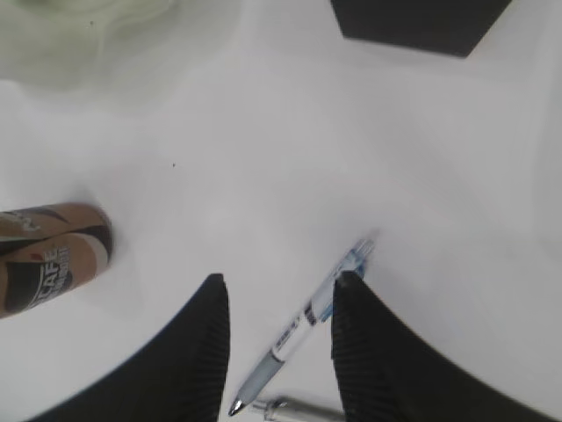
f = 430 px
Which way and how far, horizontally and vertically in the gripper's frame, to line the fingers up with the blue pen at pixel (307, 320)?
right: 19 mm, down: 103 mm
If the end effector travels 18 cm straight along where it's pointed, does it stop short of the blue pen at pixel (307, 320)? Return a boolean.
false
